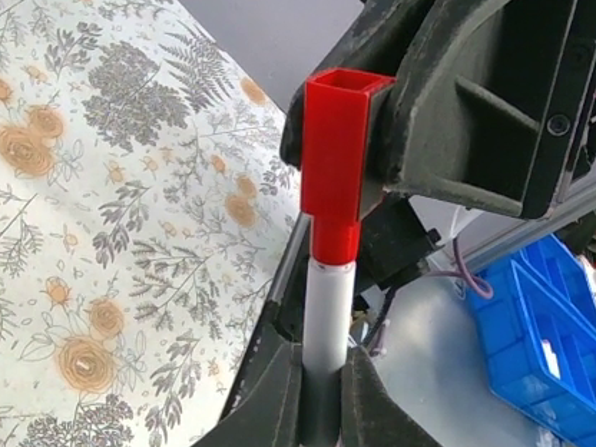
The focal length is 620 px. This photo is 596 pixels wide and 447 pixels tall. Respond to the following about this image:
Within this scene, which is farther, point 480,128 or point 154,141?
point 154,141

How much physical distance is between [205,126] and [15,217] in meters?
0.274

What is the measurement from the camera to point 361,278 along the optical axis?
1.940 feet

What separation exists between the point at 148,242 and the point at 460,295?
22.76 inches

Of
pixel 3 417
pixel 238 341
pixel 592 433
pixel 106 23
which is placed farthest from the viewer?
pixel 592 433

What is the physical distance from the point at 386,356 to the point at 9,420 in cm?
43.0

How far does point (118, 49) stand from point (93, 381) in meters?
0.355

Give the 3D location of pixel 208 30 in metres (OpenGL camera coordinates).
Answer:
(-0.117, 0.253, -0.842)

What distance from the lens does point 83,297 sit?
442 mm

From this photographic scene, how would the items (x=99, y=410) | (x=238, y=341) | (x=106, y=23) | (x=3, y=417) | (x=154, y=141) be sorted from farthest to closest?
(x=106, y=23), (x=154, y=141), (x=238, y=341), (x=99, y=410), (x=3, y=417)

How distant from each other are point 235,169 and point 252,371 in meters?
0.238

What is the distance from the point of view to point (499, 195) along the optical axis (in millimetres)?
152

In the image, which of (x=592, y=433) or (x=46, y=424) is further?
(x=592, y=433)

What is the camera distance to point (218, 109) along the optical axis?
0.710 m

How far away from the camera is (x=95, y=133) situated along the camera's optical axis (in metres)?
0.543

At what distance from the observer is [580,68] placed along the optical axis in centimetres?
16.4

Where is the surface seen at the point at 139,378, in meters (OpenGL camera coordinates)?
(-0.112, -0.111, -0.438)

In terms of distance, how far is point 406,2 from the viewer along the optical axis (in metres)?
0.131

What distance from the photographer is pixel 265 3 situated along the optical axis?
819 mm

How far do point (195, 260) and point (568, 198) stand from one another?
1.799ft

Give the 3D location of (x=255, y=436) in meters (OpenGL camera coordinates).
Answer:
(-0.006, -0.030, -0.084)

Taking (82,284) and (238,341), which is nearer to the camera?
(82,284)

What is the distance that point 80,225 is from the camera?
1.566 feet
